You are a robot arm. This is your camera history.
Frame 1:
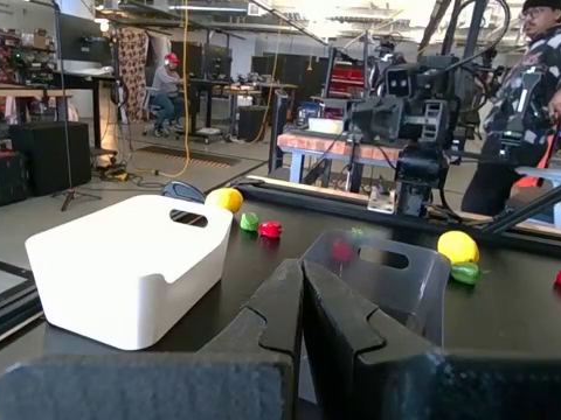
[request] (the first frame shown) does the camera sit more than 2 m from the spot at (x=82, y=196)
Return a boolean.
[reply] True
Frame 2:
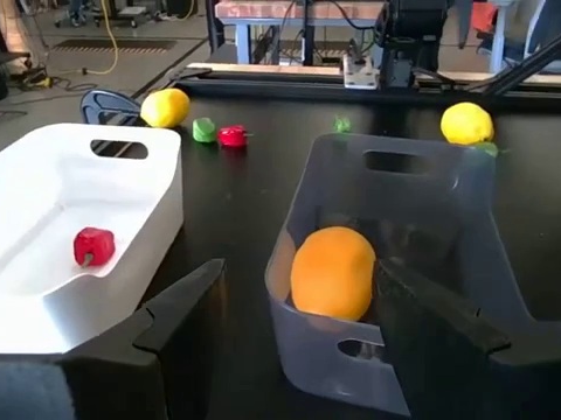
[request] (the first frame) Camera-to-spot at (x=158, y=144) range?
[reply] Close to 4.97 m.
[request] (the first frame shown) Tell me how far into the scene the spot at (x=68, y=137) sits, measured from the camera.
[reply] The camera is 3.20 m from the spot at (x=68, y=137).
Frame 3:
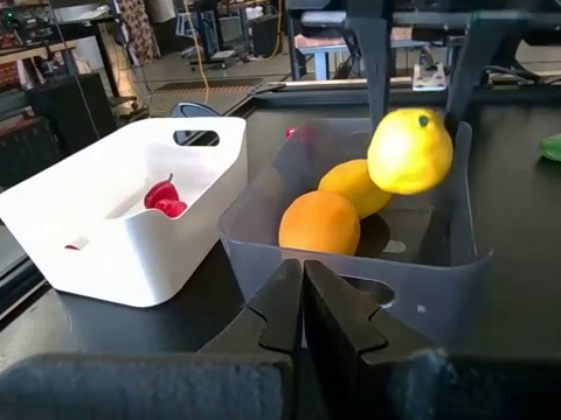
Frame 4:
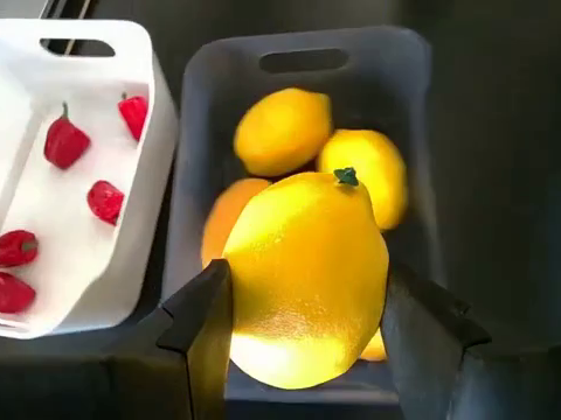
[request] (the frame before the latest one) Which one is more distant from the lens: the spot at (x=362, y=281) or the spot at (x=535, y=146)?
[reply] The spot at (x=535, y=146) is further away.
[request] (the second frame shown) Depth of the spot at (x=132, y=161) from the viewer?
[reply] It's roughly 0.34 m from the lens.
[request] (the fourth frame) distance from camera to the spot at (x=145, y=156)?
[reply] It's roughly 0.25 m from the lens.
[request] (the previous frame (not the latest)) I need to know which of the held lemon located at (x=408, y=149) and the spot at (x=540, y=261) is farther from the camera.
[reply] Farther: the spot at (x=540, y=261)
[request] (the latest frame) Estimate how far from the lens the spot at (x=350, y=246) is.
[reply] I'd estimate 0.10 m.
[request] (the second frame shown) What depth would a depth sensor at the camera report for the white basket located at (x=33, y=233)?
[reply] It's about 0.33 m away.
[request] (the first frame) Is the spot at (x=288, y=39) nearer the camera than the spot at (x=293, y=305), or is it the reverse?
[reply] The spot at (x=293, y=305), by the look of it.
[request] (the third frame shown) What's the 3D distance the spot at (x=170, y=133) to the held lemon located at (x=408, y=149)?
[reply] Roughly 0.27 m in a straight line.
